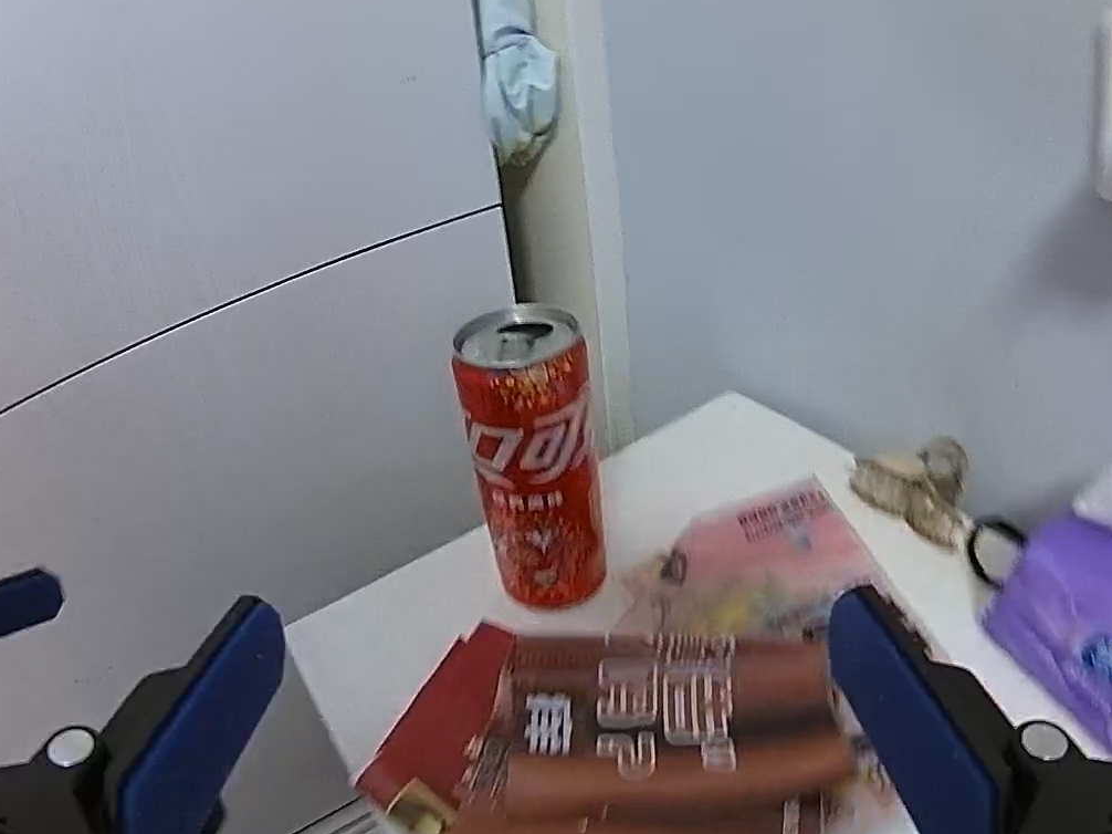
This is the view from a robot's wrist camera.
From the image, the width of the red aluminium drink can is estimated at 5.4 cm.
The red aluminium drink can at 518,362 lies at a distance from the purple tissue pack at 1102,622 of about 27.4 cm.
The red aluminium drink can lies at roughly 26.8 cm from the camera.
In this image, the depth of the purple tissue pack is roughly 20.3 cm.
